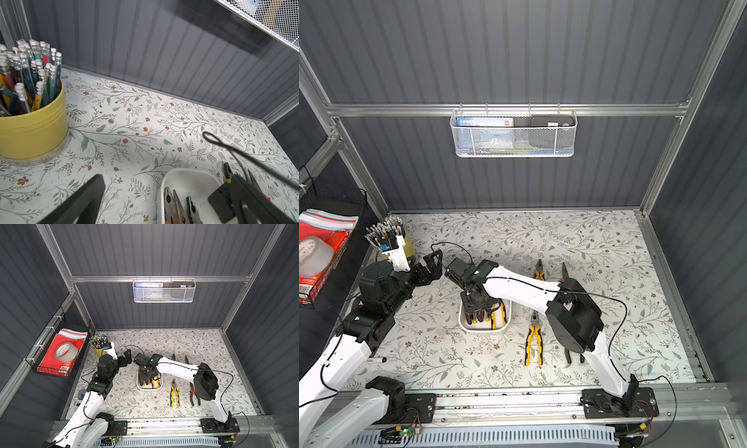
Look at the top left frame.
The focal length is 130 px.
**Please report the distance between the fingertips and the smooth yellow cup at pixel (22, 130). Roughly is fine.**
Around 23 centimetres to the smooth yellow cup at pixel (22, 130).

